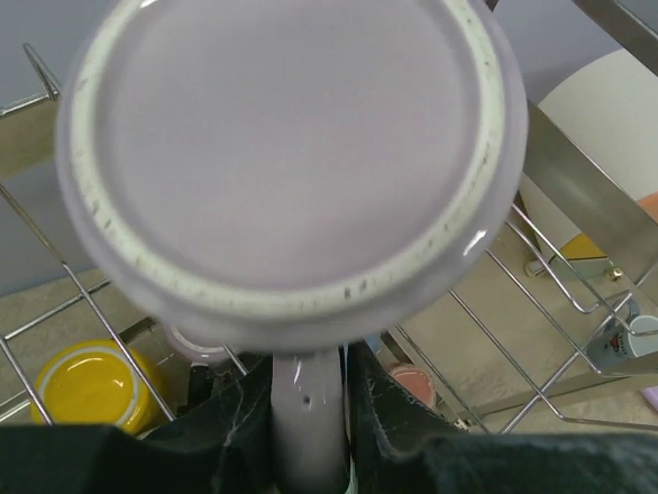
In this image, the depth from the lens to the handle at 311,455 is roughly 9.4 cm.
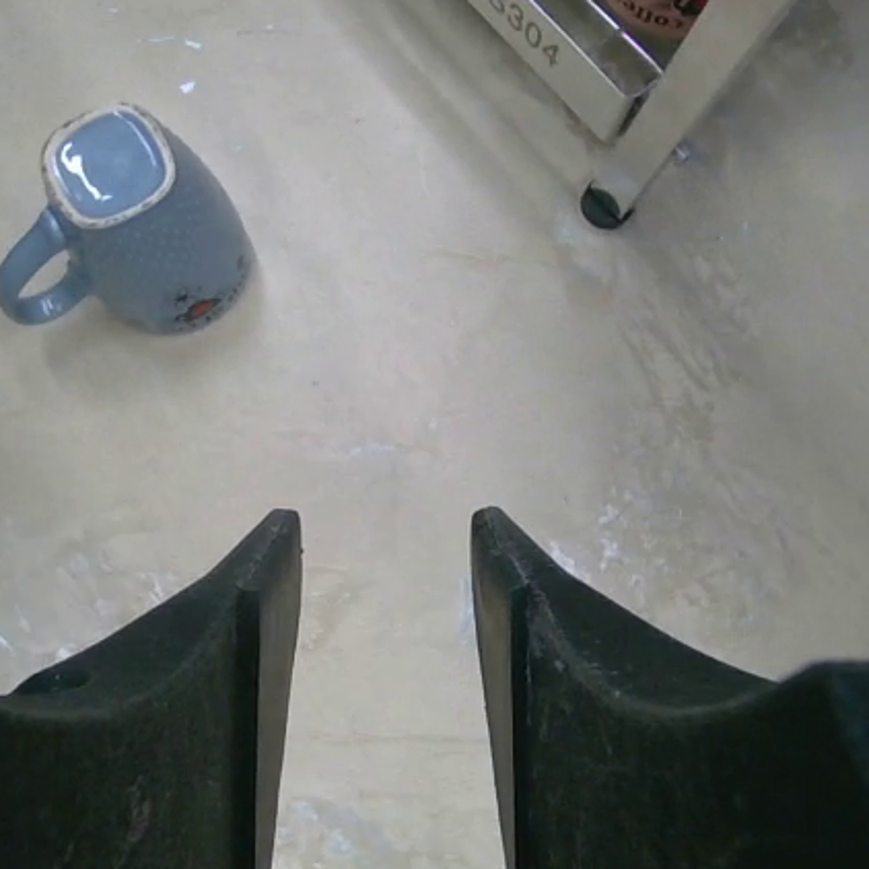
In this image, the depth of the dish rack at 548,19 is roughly 29.7 cm.
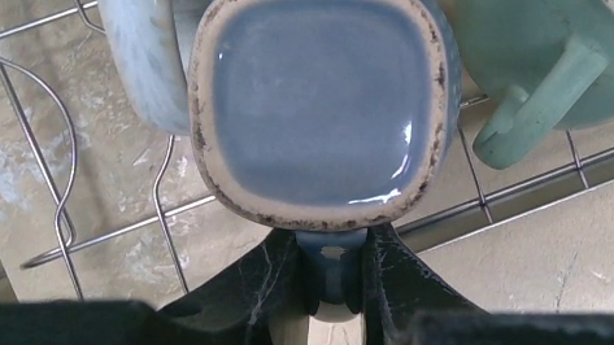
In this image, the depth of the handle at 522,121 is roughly 13.8 cm.
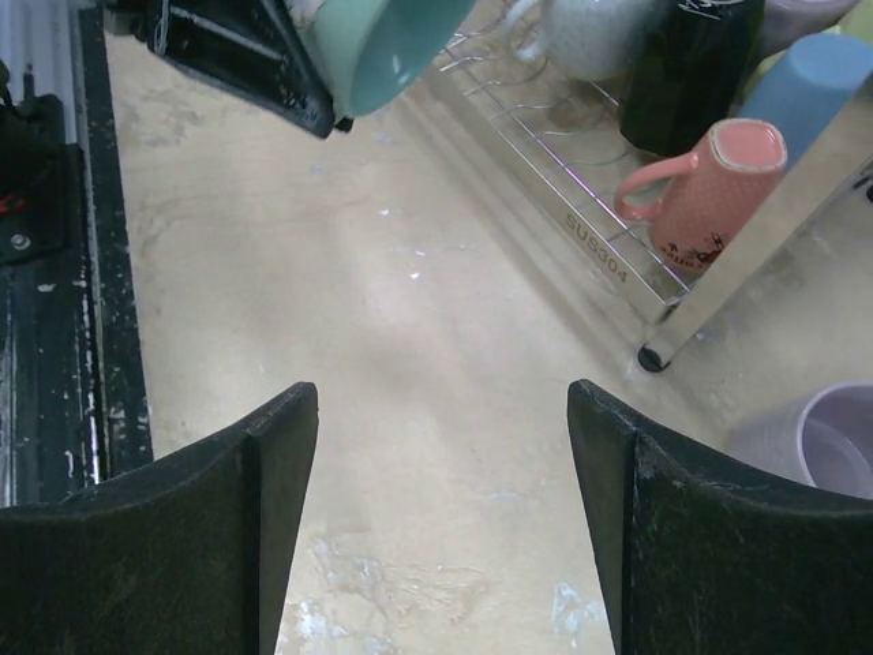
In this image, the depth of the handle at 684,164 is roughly 32.8 cm.
